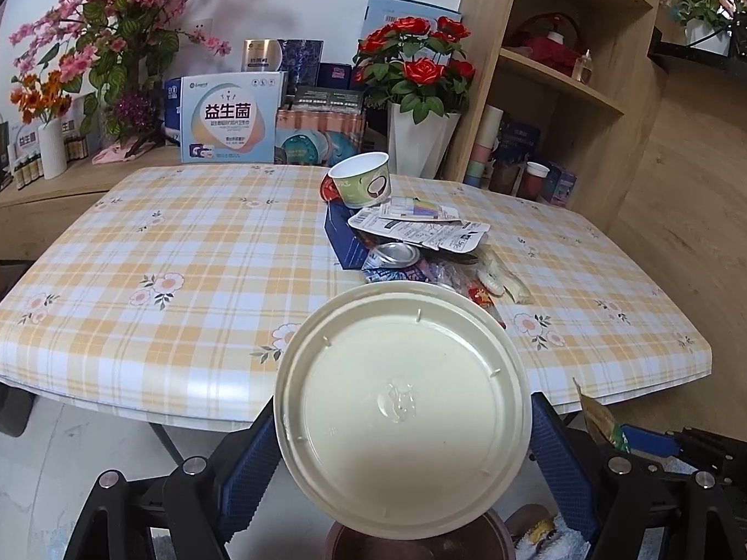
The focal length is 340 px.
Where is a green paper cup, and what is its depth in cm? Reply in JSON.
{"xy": [360, 177], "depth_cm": 40.9}
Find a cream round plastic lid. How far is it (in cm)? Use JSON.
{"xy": [403, 409], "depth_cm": 10.5}
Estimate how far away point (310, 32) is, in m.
0.738
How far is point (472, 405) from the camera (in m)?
0.107
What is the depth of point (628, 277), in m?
0.604
